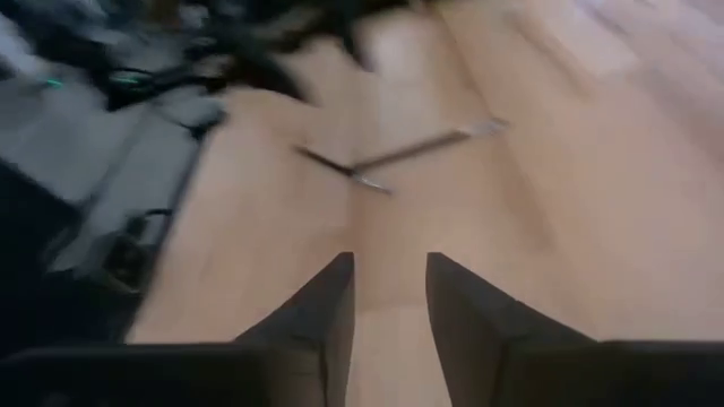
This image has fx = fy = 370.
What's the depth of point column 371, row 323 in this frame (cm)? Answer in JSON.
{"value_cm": 24.1}

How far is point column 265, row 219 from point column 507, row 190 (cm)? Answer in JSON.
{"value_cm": 21.1}

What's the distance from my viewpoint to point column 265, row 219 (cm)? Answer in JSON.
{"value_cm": 34.2}

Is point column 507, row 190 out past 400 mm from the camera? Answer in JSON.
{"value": false}

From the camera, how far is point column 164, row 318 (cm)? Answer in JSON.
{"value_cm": 30.3}

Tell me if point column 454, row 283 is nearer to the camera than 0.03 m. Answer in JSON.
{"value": false}

